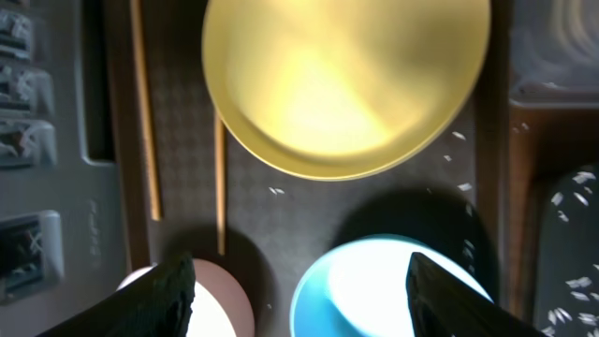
Prompt: Given the gripper's current pointing direction, how far ahead of the fingertips is the light-blue bowl at column 350, row 296? Round it. Tell me briefly.
Response: Approx. 9 cm.

Prompt: Horizontal and vertical move so the jaws point at the light-blue bowl at column 350, row 296? Round it. Answer in a sentence.
Response: You'd go 4 cm to the right and 11 cm down.

